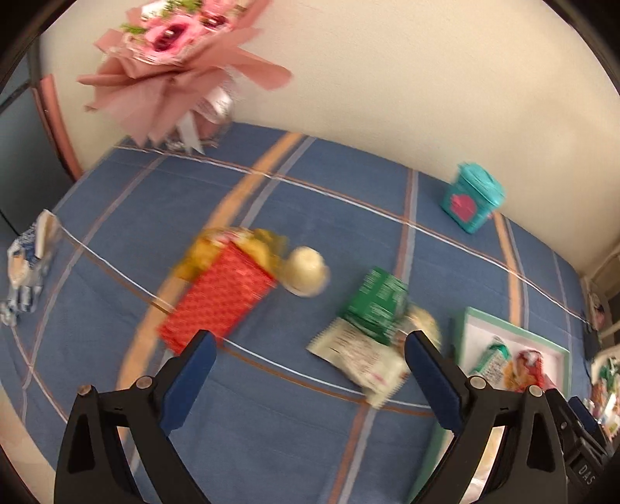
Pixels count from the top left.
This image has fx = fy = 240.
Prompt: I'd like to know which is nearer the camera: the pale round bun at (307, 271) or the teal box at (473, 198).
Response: pale round bun

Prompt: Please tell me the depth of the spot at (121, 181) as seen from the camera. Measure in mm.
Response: 305

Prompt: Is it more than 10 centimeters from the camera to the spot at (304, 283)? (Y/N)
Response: Y

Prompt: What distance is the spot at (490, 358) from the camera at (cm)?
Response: 19.1

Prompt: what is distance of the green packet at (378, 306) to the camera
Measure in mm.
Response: 204

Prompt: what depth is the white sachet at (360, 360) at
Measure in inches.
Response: 7.7

